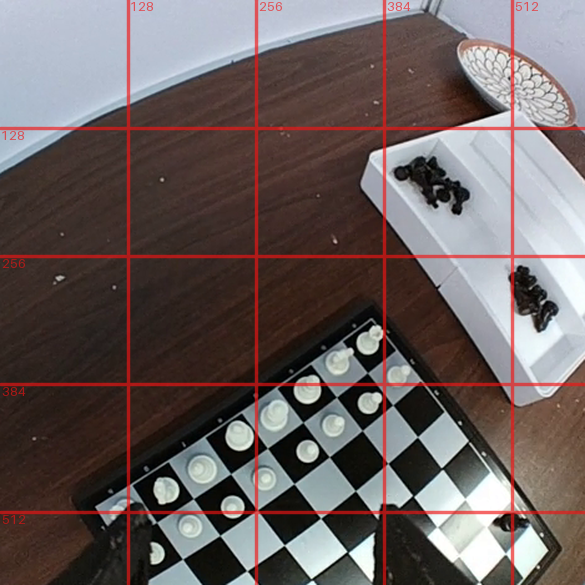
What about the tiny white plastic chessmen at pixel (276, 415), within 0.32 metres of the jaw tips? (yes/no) yes
